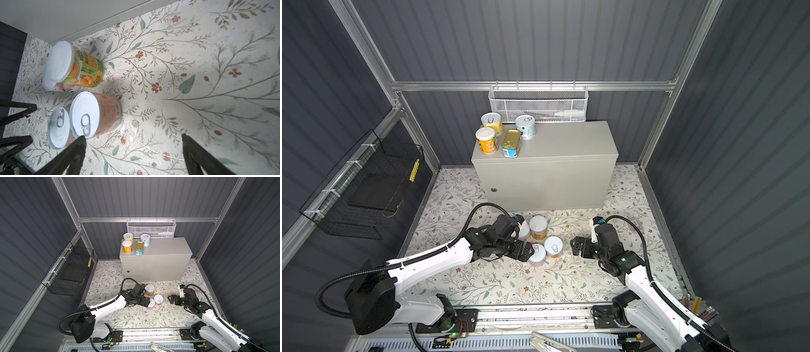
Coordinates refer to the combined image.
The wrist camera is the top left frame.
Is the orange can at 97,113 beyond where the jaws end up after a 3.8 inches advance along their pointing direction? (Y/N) N
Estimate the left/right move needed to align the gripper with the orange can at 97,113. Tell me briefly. Just about 2.2 inches left.
